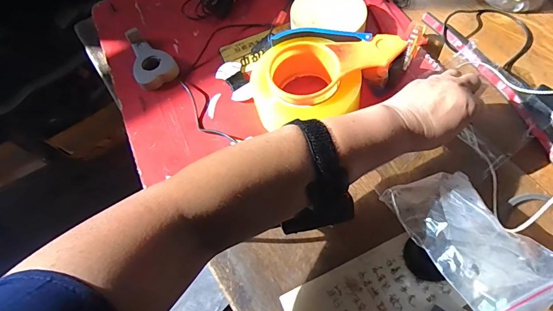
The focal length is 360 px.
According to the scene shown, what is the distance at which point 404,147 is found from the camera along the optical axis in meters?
0.32

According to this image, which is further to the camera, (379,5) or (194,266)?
(379,5)

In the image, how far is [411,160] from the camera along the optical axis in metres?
0.40

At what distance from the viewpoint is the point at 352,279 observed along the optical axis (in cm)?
34.7

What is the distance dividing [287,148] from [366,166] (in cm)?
7.9

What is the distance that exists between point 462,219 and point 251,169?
0.619 feet

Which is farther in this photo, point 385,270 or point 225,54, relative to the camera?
point 225,54

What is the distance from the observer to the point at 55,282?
0.20 metres

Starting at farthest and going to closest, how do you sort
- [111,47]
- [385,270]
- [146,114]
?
[111,47]
[146,114]
[385,270]

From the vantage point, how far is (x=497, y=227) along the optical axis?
0.31 metres

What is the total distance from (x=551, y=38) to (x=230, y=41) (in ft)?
1.40

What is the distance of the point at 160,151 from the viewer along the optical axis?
42.4 cm

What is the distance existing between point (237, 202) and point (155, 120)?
0.24 meters

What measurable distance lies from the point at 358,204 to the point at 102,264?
250 mm

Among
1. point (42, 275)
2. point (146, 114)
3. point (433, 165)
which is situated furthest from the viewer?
point (146, 114)

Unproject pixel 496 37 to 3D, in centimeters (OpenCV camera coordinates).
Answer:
(29.5, -15.9, 45.9)

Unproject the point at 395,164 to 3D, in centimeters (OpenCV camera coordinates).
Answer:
(13.3, 1.0, 39.9)

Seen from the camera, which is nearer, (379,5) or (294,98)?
(294,98)

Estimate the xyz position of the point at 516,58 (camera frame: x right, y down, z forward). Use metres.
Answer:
(0.309, -0.125, 0.441)

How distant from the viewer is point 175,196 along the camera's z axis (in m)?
0.24

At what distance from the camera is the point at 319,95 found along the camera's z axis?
0.37 m

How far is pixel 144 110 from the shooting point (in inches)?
18.14

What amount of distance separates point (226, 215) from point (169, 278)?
0.05 metres
